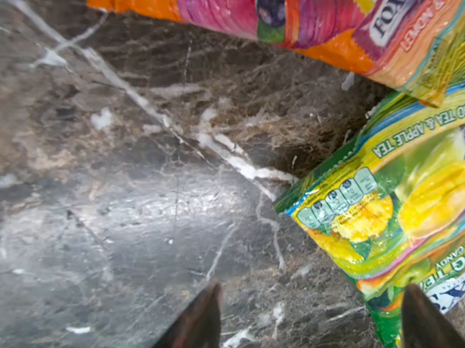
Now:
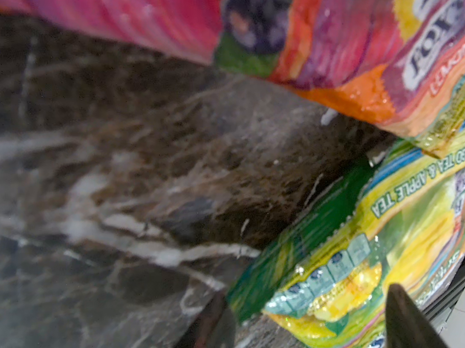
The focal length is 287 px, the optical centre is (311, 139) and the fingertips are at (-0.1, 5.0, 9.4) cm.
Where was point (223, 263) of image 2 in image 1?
[281, 187]
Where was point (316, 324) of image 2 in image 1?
[344, 244]
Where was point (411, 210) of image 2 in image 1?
[412, 155]
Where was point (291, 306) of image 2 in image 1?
[319, 220]
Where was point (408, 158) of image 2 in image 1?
[405, 112]
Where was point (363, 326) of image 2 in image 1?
[391, 259]
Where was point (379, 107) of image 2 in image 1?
[360, 59]
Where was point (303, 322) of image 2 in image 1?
[334, 241]
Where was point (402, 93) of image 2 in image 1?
[375, 48]
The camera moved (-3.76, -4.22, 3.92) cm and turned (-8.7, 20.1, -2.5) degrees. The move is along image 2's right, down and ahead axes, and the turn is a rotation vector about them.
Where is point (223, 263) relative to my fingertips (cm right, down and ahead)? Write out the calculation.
Match in image 1: (281, 187)
Lens distortion: small
With the camera's turn undone = (281, 187) rotated by (8.7, -20.1, 2.5) degrees = (170, 141)
Shift in y = 141 - 263 = -122 px
Pixels from centre = 141 - 139 = 2 px
Depth = (focal length * move down - pixels from centre * move ahead) / shift = (287 * (-4.22) - 2 * 3.92) / (-122) = (-1211.14 - 7.84) / (-122) = -1218.98 / (-122) = 10.0 cm
Right of the camera ~ -3.1 cm
Down from the camera ~ 4.1 cm
From the fingertips = (right, down, depth) - fingertips = (-3.1, 4.1, 10.0) - (-0.1, 5.0, 9.4) = (-3.0, -0.9, 0.6) cm
Between the fingers? maybe
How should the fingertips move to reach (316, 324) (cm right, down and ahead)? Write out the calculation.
Match in image 1: (344, 244)
Lens distortion: small
With the camera's turn undone = (344, 244) rotated by (8.7, -20.1, 2.5) degrees = (239, 197)
Shift in y = 197 - 324 = -127 px
Pixels from centre = 197 - 139 = 58 px
Depth = (focal length * move down - pixels from centre * move ahead) / shift = (287 * (-4.22) - 58 * 3.92) / (-127) = (-1211.14 - 227.36) / (-127) = -1438.5 / (-127) = 11.3 cm
Right of the camera ~ 0.2 cm
Down from the camera ~ 6.9 cm
From the fingertips = (right, down, depth) - fingertips = (0.2, 6.9, 11.3) - (-0.1, 5.0, 9.4) = (0.3, 1.9, 1.9) cm
Between the fingers? no
